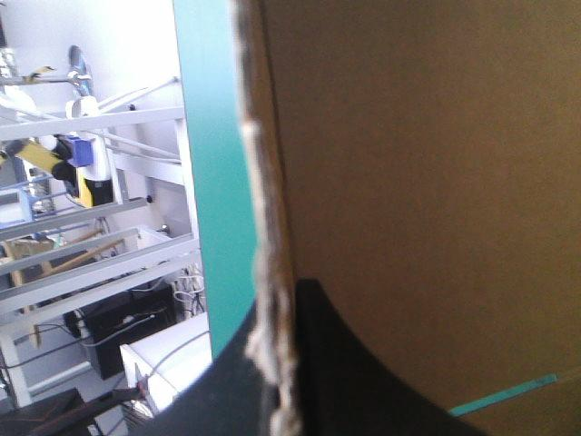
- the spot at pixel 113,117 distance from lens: 2.29 m
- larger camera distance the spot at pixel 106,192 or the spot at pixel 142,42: the spot at pixel 106,192
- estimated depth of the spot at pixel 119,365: 2.76 m
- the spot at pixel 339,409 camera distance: 0.06 m
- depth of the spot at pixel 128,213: 3.68 m
